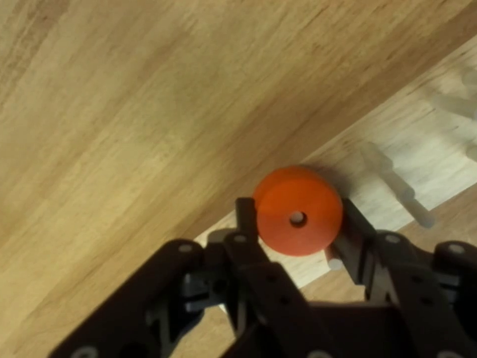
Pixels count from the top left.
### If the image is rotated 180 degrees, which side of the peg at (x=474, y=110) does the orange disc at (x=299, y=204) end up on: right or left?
right

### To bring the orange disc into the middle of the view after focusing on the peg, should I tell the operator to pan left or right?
left

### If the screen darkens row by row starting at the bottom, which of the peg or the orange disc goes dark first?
the orange disc

